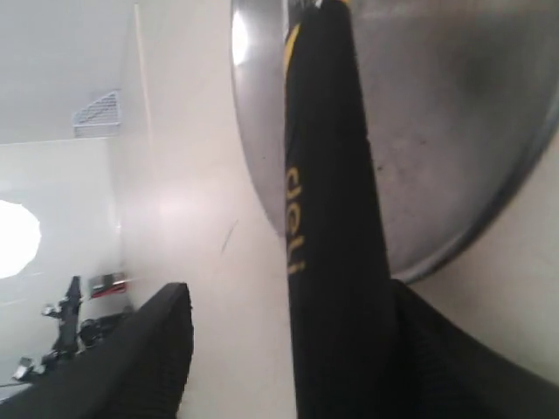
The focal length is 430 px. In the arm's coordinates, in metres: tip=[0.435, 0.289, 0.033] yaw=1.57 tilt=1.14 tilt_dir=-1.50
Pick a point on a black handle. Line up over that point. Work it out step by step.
Black handle: pixel (332, 219)
Where the gripper would land: (434, 270)
Gap right in the image: about 0.018 m (as if seen from straight overhead; perspective puts the point's pixel left of the landing spot)
Gap up in the image: about 0.038 m
Image right, in the arm's axes = (cos(yaw), sin(yaw)) = (cos(1.57), sin(1.57)) = (0.001, 1.000)
Image up, in the arm's axes = (-sin(yaw), cos(yaw)) = (-1.000, 0.001)
Move = gap right * image right + gap up * image up = 0.018 * (0.001, 1.000) + 0.038 * (-1.000, 0.001) = (-0.038, 0.018) m
Goal = tip + move = (0.435, 0.289) + (-0.038, 0.018) = (0.397, 0.307) m
Length of the move = sqrt((-0.038)^2 + 0.018^2) = 0.042 m
Lined up before the move (within 0.02 m)? 0.042 >= 0.02, so no
